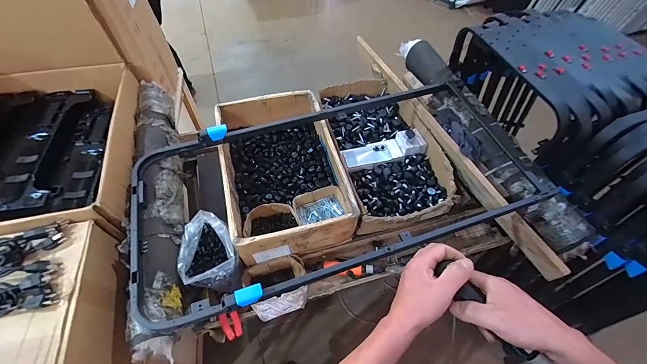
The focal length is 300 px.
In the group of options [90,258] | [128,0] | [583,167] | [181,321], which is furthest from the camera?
[128,0]

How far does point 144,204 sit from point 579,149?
3.666 ft

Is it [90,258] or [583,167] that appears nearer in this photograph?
[90,258]

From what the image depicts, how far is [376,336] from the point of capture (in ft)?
1.36

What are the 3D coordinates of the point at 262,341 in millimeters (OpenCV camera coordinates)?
(-293, 769, 1436)

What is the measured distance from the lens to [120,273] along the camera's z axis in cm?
75.8

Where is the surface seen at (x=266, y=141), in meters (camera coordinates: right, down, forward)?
(-0.215, -0.151, 1.119)

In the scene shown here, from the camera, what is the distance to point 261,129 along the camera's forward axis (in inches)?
43.98

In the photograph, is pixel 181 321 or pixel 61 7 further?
pixel 61 7

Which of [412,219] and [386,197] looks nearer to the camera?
[412,219]

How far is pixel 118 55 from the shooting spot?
3.180 feet

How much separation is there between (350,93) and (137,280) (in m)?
0.95

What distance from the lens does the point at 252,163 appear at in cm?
106.7

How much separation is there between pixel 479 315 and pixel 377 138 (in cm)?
80.5

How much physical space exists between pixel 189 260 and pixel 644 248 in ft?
3.65

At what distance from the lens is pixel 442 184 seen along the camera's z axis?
3.321 ft

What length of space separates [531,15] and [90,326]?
166.6 centimetres

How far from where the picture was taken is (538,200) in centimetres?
76.8

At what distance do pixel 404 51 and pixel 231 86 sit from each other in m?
1.50

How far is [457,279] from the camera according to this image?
399mm

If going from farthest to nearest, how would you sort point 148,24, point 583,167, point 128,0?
1. point 148,24
2. point 128,0
3. point 583,167

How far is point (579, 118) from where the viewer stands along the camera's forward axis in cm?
78.7

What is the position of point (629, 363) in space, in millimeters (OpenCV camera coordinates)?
(1321, 783, 1286)
